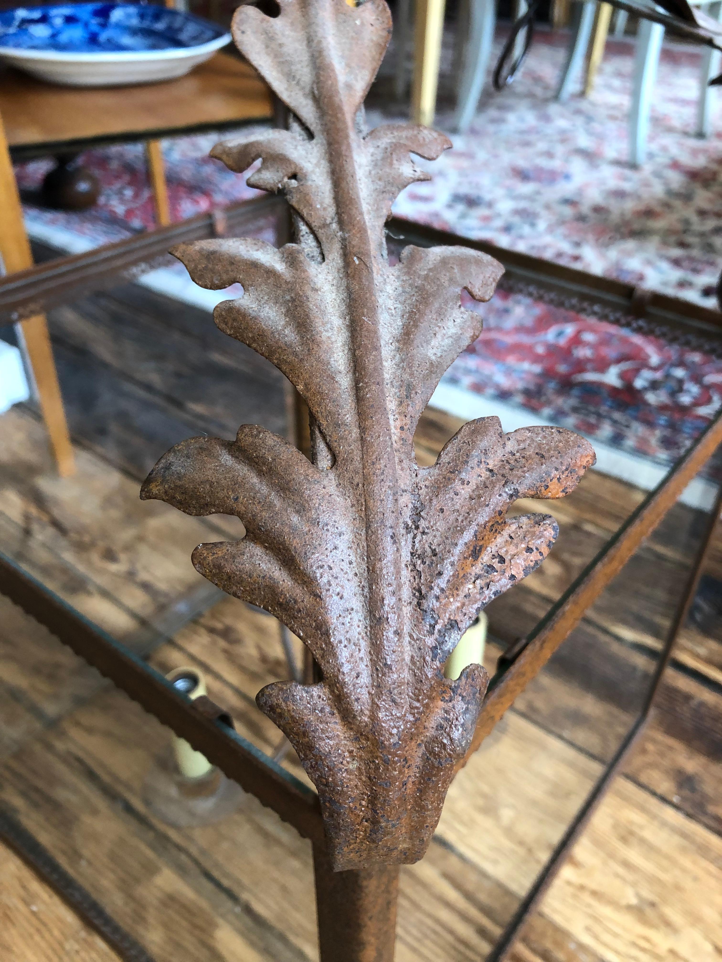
Depth estimate for the candle socket seen at [189, 775], please.
a. 65.8 centimetres b. 41.2 centimetres
a. 65.8 centimetres
How far is the spot at [487, 456] from me, looking through this camera?
a. 47.2 centimetres b. 21.9 centimetres
a. 47.2 centimetres
How far back from the lens is the spot at [208, 256]?
a. 107.7 centimetres b. 50.2 centimetres
b. 50.2 centimetres
The spot at [352, 253] is how far from the camera?
a. 30.3 centimetres b. 18.4 centimetres c. 49.8 centimetres d. 11.2 centimetres
c. 49.8 centimetres
Estimate depth: the spot at [298, 695].
a. 97.5 centimetres b. 213.8 centimetres c. 44.5 centimetres
c. 44.5 centimetres
Q: distance between the candle socket seen at [189, 775] and the spot at [352, 253]?
a. 192.9 centimetres b. 108.1 centimetres c. 33.9 centimetres d. 60.6 centimetres
c. 33.9 centimetres
What's the spatial distance between the spot at [487, 456] and the spot at [298, 695]?
a. 25.4 centimetres b. 6.6 centimetres c. 13.0 centimetres
c. 13.0 centimetres
